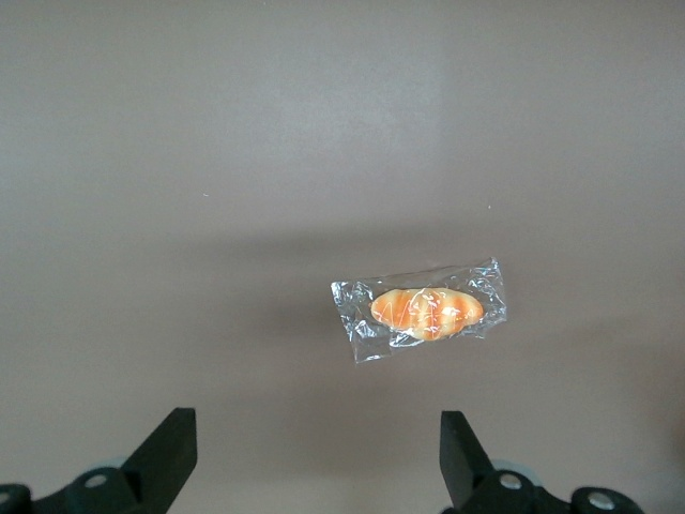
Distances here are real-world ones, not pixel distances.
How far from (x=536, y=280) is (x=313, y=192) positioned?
0.960ft

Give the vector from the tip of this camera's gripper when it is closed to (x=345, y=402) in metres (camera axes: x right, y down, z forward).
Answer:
(0.012, 0.128, 0.374)

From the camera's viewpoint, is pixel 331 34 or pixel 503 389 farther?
pixel 503 389

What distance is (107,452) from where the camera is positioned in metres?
0.545

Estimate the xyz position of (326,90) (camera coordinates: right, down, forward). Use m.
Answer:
(-0.020, -0.189, 0.455)

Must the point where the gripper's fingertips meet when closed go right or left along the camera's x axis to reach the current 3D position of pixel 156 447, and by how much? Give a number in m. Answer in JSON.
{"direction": "left", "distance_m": 0.042}

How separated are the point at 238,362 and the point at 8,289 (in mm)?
285

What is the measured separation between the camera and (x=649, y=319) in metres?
0.524

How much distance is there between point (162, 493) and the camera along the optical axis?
0.119m

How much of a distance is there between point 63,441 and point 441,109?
0.630m

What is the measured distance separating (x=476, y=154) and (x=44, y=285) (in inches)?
20.98

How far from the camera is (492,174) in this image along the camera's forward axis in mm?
479

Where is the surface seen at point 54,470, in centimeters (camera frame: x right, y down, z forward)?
(-38.7, 27.6, 54.9)

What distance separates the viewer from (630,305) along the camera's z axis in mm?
520

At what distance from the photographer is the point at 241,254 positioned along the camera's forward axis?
492mm

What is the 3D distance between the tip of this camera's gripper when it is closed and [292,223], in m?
0.341

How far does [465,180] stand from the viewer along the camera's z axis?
48.0 centimetres

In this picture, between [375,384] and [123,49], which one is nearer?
[123,49]

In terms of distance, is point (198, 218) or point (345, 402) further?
point (345, 402)

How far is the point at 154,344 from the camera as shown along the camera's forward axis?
20.19 inches

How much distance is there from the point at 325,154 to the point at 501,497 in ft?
1.369

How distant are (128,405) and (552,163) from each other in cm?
60.0

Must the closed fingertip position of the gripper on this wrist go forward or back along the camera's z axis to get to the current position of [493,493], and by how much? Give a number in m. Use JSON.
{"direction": "back", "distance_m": 0.065}

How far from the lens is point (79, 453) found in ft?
1.786

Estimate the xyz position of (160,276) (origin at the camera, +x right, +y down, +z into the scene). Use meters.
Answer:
(-0.222, 0.017, 0.495)
